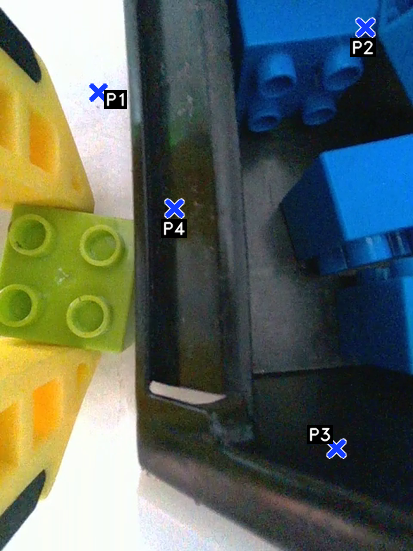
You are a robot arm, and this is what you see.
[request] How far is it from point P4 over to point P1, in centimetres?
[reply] 6.6
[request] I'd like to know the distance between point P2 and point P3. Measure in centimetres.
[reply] 8.2
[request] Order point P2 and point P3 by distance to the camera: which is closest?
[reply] point P3
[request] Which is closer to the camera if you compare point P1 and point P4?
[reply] point P4
